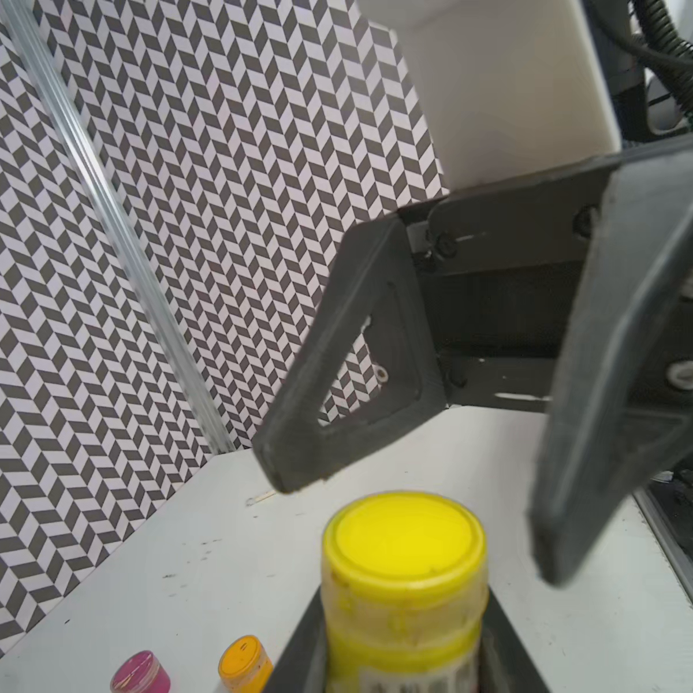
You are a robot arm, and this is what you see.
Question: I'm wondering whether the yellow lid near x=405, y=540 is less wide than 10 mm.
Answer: nope

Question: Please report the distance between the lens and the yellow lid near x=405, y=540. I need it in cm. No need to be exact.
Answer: 7 cm

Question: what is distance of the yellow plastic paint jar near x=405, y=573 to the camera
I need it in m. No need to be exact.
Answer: 0.06 m

